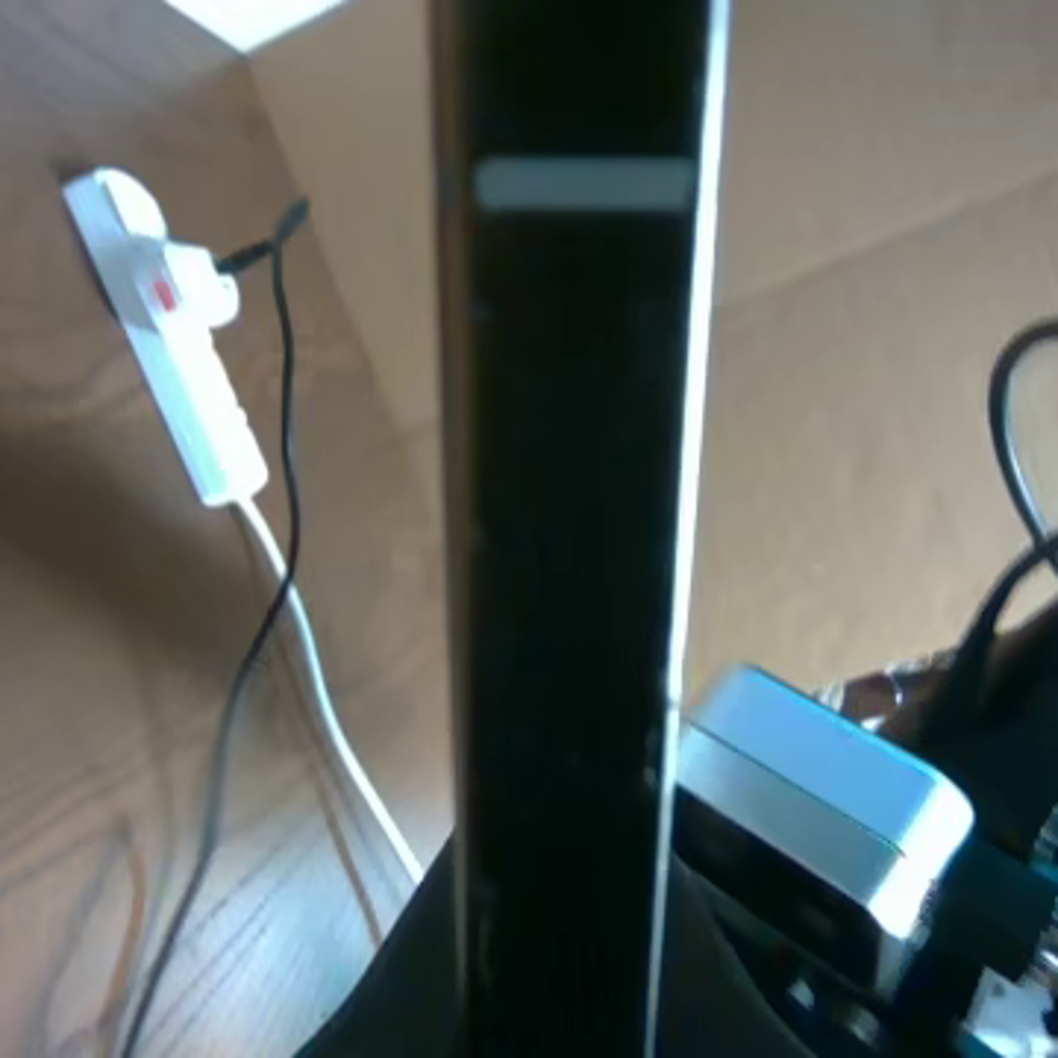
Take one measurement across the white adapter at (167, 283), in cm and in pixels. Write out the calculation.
True size ~ 20.3 cm
Opposite edges: (117, 172), (260, 485)
Size in pixels = sqrt((260 - 117)**2 + (485 - 172)**2) = 344 px
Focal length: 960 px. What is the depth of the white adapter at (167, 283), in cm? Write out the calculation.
Distance = focal length * true size / size in pixels = 960 * 20.3 / 344 = 56.7 cm
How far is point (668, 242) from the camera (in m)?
0.045
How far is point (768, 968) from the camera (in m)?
0.180
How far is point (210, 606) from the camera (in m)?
0.554
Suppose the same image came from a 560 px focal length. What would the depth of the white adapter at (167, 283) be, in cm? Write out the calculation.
Distance = focal length * true size / size in pixels = 560 * 20.3 / 344 = 33.0 cm
